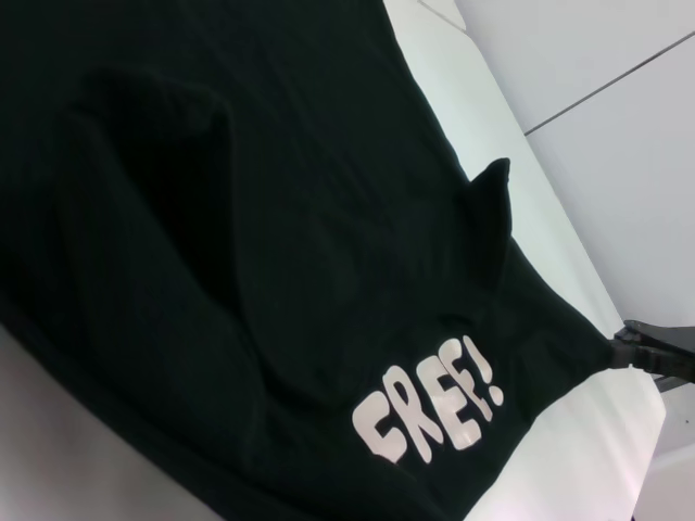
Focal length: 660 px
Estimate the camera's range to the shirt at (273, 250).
Maybe 12.5 inches.
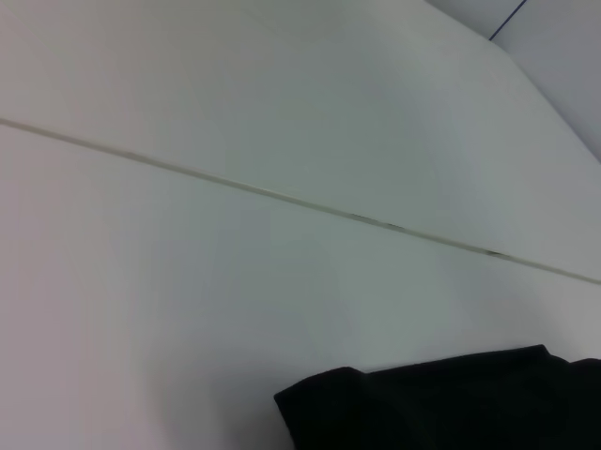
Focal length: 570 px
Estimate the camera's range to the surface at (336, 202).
Maybe 13.9 inches.
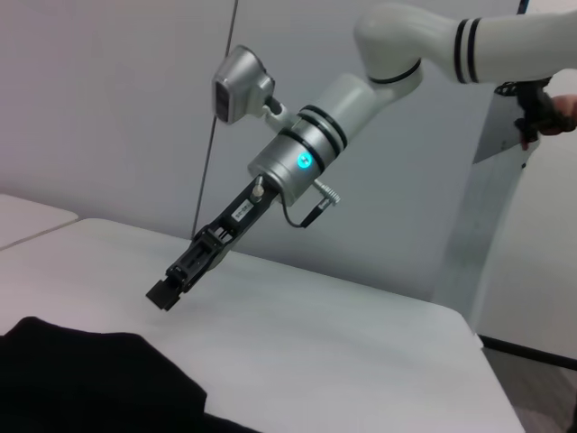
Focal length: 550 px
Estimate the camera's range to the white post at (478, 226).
Maybe 77.5 inches.
